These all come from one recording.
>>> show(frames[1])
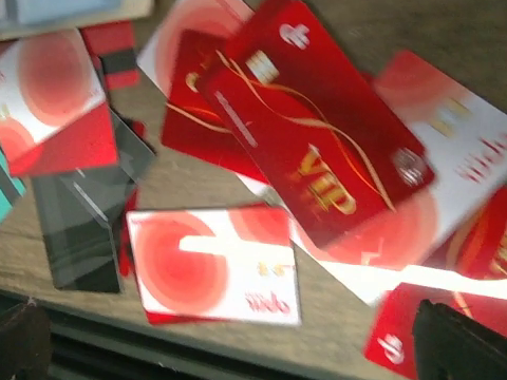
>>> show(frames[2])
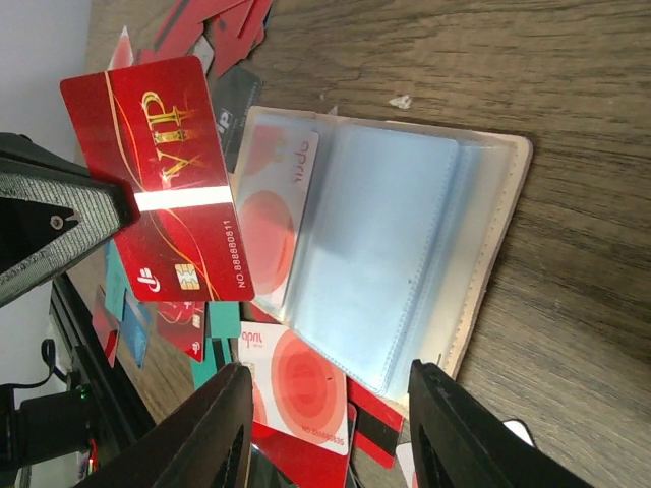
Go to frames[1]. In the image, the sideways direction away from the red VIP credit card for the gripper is left.
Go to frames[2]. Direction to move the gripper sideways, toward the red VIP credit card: left.
